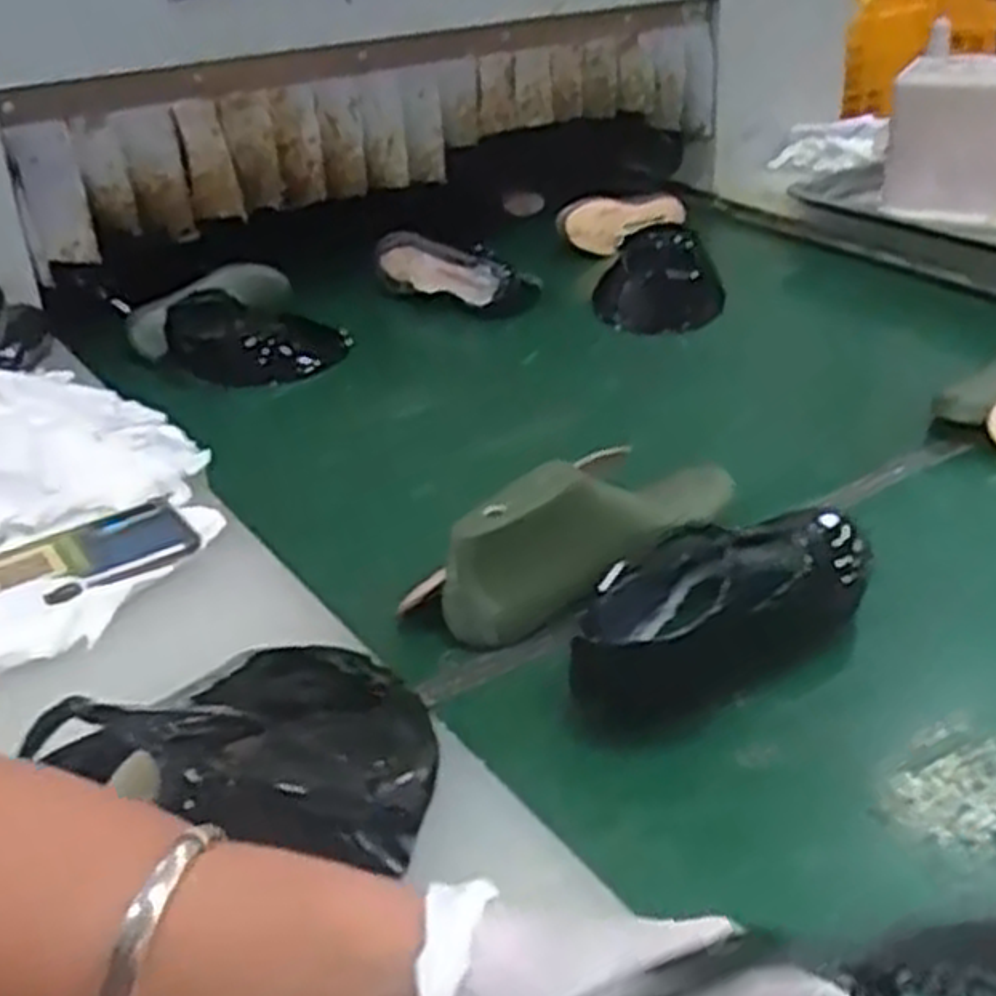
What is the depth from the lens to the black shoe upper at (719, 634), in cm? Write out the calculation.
Opposite edges: (569, 685), (865, 537)
Real size across the line of sight ≈ 19.8 cm
Size in the image = √((865 − 569)² + (685 − 537)²) = 331 px
Focal length ≈ 1160 px
Depth = focal length × real size / size in the image = 1160 × 19.8 / 331 = 69.4 cm
